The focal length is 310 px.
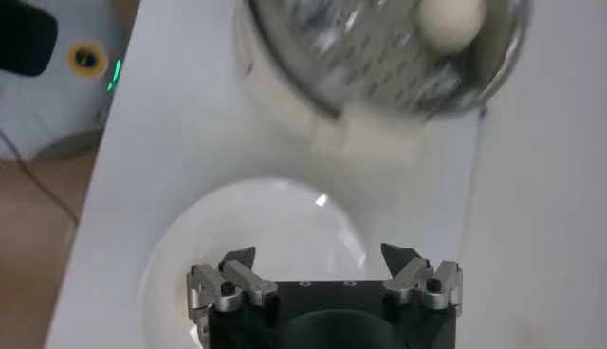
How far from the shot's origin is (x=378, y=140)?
512 millimetres

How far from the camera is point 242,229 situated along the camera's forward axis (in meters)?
0.426

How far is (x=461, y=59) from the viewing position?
0.380 meters

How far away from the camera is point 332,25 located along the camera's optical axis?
323 mm

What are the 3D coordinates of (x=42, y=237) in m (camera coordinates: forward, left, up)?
(0.987, 0.842, -0.183)

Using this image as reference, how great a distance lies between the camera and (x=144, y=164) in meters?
0.392

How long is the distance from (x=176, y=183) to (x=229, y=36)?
21.4 centimetres

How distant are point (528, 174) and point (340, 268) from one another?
13.18 inches

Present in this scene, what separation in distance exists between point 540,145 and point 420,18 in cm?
30.0

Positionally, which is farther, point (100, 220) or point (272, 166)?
point (272, 166)

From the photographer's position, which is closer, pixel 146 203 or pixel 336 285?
pixel 336 285

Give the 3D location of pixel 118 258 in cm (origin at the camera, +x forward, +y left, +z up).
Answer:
(37.9, 23.0, -9.6)

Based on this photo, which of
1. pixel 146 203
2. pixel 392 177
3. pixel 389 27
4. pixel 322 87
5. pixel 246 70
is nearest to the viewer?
pixel 322 87

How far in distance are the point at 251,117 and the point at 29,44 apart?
27.99 inches

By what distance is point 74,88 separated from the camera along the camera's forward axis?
0.800 meters

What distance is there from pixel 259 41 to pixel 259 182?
0.181 metres

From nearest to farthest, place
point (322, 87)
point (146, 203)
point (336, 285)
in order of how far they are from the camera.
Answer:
1. point (336, 285)
2. point (322, 87)
3. point (146, 203)

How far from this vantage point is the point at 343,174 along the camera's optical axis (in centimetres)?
48.9

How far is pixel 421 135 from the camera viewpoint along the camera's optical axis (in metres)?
0.542

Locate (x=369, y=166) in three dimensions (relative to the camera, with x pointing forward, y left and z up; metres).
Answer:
(0.505, -0.102, 0.022)

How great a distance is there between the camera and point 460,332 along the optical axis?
0.536m

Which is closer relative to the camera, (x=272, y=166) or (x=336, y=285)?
(x=336, y=285)

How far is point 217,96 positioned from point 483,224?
487 millimetres
